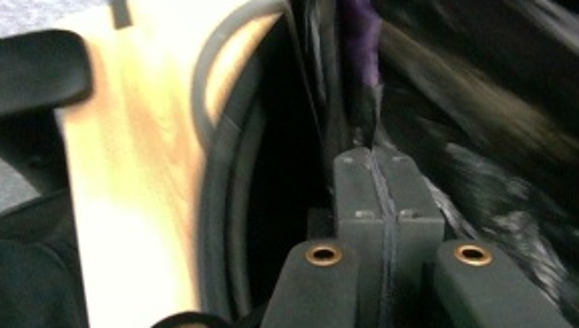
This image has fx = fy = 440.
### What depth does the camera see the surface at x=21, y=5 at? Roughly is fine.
The distance from the camera to the surface at x=21, y=5 is 123 centimetres.

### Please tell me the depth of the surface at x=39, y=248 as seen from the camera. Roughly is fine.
Seen from the camera, the surface at x=39, y=248 lies at a depth of 47 centimetres.

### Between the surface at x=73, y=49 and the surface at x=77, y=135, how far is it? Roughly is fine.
Straight-line distance, the surface at x=77, y=135 to the surface at x=73, y=49: 9 centimetres.

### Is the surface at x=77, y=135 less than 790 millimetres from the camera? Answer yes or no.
Yes

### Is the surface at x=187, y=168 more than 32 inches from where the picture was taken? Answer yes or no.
No

